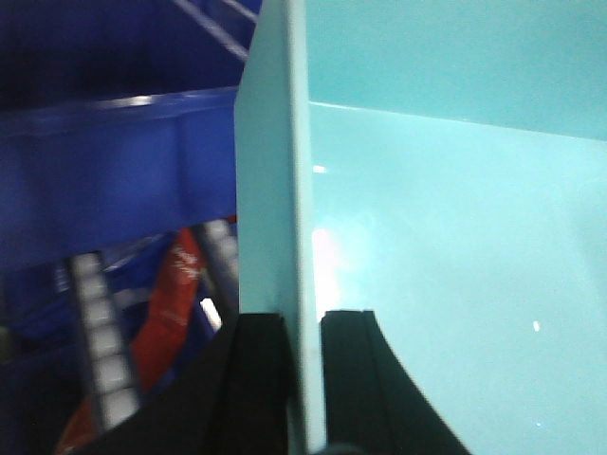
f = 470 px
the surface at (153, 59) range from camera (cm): 81.3
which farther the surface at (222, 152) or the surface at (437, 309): surface at (222, 152)
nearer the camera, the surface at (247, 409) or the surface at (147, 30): surface at (247, 409)
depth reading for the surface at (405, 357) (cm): 19.8
